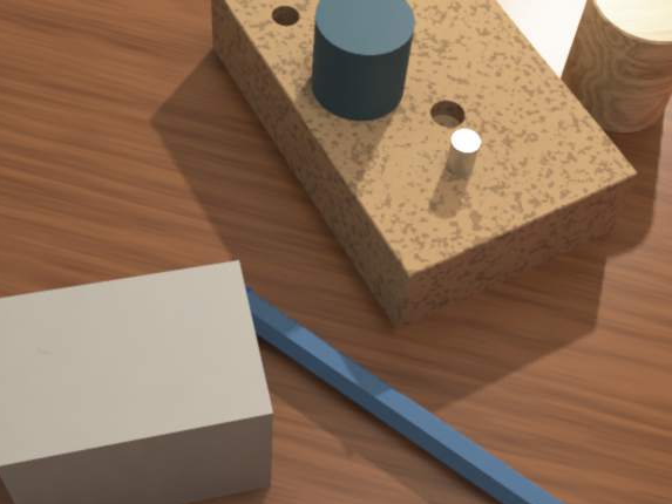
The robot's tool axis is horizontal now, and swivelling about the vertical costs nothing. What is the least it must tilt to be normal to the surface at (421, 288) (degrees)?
0 degrees
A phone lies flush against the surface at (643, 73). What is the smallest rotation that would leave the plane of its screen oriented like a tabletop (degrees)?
90 degrees
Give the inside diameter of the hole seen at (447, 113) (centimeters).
1.1 centimetres
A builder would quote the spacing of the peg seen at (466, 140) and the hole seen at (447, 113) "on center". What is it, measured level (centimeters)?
2.1 centimetres
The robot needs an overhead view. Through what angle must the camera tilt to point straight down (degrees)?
33 degrees
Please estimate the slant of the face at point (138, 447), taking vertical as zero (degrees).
0 degrees
